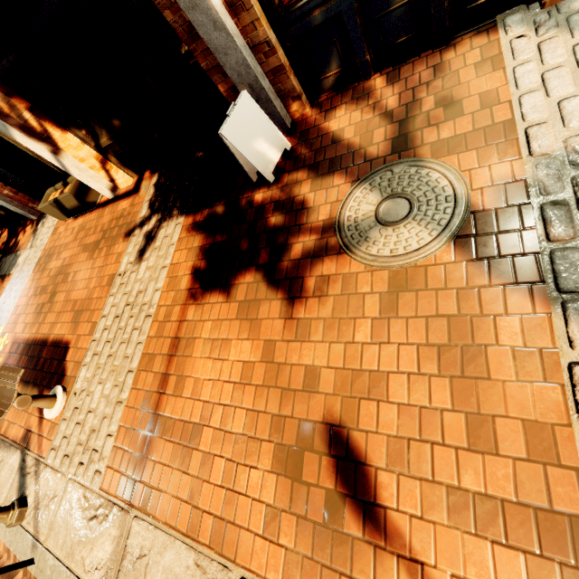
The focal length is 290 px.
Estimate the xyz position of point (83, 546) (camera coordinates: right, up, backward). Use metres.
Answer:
(-1.96, -2.45, -2.75)

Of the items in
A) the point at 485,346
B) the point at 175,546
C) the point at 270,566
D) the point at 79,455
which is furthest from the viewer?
the point at 79,455

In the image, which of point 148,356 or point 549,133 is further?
point 148,356

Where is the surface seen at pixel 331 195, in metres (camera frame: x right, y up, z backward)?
(0.42, 0.93, -2.87)

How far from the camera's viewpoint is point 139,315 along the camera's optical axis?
147 inches

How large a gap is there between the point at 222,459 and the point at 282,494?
0.61 meters

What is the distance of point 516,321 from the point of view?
1744 mm

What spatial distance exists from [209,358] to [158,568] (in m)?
1.64

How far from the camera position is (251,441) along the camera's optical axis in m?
2.32

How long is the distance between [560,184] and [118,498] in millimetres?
4470

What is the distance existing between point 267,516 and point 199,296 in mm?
2165

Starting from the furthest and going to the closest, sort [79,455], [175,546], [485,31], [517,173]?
[79,455] > [485,31] > [175,546] > [517,173]

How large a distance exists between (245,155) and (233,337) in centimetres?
194

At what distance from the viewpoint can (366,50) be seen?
3.00 m

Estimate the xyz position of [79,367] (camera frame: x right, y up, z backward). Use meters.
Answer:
(-2.94, -1.09, -4.05)

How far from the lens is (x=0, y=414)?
3428 mm

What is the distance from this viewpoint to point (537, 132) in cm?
208

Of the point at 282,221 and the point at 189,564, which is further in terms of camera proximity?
the point at 282,221

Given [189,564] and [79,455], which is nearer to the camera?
[189,564]

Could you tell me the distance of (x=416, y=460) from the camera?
5.70ft

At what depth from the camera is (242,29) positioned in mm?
2867

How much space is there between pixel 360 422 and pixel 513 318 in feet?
3.80

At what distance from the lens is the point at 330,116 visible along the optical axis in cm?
335
